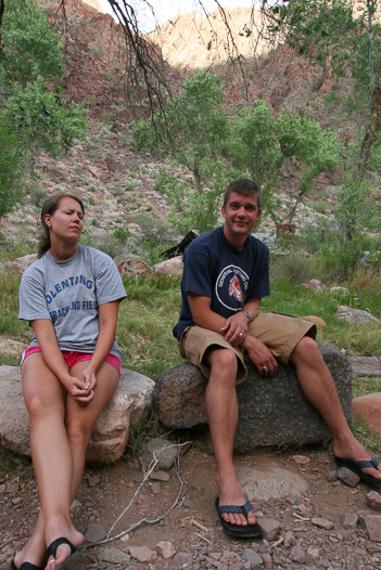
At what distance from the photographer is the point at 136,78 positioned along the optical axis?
248 inches

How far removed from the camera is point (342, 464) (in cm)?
260

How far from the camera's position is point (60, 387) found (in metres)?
2.20

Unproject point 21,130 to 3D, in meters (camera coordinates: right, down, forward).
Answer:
(-2.00, -1.83, 6.15)

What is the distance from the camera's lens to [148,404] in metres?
2.71

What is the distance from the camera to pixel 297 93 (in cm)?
4100

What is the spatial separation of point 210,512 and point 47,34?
50.0 ft

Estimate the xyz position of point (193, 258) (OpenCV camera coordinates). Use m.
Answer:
(0.02, -0.13, 2.62)

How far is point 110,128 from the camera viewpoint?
31.3 meters

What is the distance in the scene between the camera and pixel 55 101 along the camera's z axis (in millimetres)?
5818

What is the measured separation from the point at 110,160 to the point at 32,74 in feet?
41.7

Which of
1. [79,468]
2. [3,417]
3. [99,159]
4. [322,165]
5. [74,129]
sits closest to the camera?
[79,468]

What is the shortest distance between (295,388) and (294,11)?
11.5ft

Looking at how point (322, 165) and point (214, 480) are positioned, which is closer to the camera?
point (214, 480)

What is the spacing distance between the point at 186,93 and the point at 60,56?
17.1ft

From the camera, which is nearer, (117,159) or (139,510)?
(139,510)

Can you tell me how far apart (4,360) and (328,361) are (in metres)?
1.90

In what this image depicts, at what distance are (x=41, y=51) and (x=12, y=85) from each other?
11668 millimetres

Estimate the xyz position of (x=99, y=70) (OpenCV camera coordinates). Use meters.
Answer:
(-5.69, -13.33, 32.68)

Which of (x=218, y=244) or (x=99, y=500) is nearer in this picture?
(x=99, y=500)

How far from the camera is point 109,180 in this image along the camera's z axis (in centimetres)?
2651

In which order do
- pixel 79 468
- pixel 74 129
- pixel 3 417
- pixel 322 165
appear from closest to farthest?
1. pixel 79 468
2. pixel 3 417
3. pixel 74 129
4. pixel 322 165

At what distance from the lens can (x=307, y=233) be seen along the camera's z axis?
1641 centimetres
